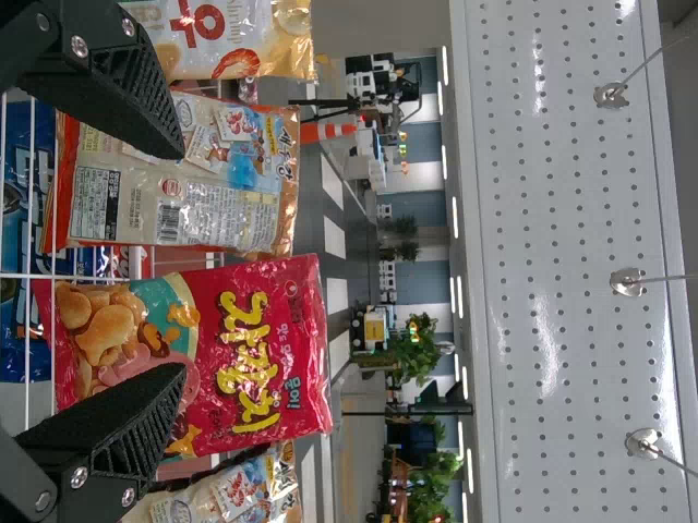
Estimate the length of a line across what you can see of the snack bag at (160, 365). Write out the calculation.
Actual size ~ 23.0 cm
Endpoints: (56, 377), (326, 347)
Size in pixels = sqrt((326 - 56)**2 + (377 - 347)**2) = 272 px
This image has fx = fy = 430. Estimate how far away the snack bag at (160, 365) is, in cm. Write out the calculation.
Depth = focal length * actual size / size in pixels = 430 * 23.0 / 272 = 36.4 cm
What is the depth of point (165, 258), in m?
0.464
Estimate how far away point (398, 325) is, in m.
8.087
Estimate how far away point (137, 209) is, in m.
0.368
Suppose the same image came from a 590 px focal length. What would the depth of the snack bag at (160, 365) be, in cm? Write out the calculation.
Depth = focal length * actual size / size in pixels = 590 * 23.0 / 272 = 49.9 cm
